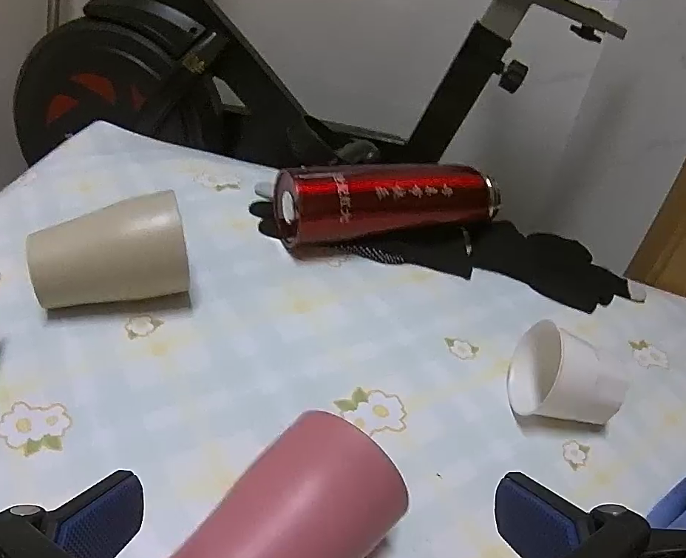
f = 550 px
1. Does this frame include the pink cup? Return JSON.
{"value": true}
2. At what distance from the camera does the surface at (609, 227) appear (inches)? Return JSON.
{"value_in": 29.5}
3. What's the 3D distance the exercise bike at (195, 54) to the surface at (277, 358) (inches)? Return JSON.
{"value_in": 26.0}
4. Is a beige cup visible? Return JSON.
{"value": true}
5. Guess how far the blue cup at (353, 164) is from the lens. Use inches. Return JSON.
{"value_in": null}
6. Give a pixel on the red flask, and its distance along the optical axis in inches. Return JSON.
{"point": [380, 206], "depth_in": 17.2}
